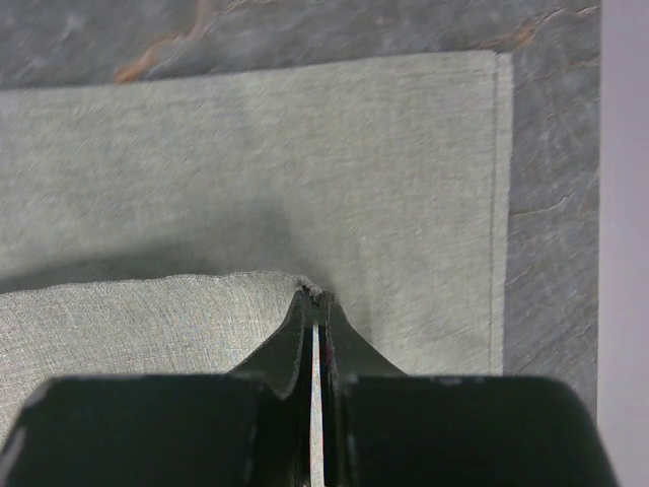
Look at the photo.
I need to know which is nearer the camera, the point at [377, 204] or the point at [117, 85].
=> the point at [117, 85]
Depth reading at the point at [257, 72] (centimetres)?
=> about 18.0 cm
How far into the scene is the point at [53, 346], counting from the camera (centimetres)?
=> about 17.4 cm
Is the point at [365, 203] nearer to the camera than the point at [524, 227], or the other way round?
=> the point at [365, 203]
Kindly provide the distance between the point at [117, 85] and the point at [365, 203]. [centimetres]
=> about 12.6 cm
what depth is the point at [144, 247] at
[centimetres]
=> about 18.3 cm
